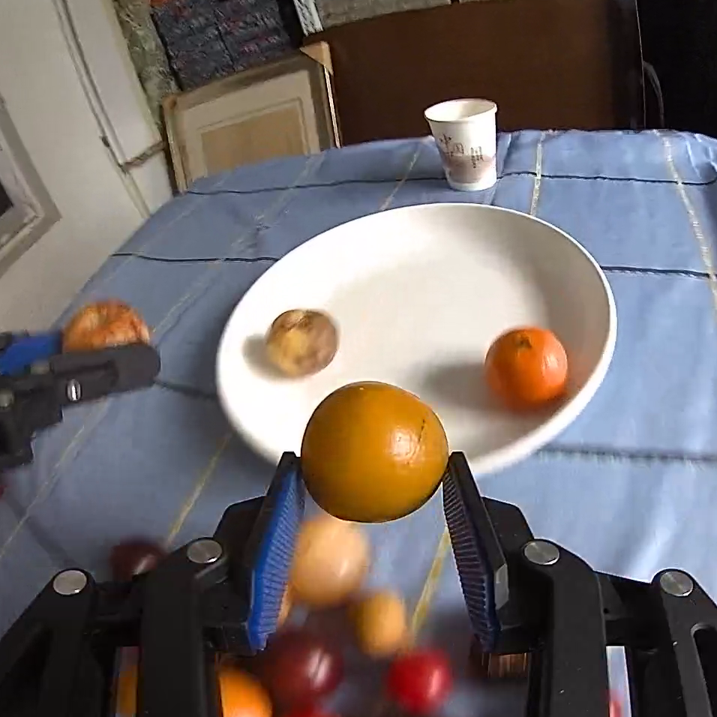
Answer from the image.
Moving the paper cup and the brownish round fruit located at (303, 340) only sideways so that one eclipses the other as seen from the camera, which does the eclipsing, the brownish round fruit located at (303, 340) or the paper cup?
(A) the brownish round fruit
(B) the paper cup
A
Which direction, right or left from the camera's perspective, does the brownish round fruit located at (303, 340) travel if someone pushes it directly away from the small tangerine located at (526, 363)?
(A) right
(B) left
B
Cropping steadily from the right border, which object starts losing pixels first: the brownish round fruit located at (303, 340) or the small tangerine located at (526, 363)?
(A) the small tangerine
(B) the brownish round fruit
A
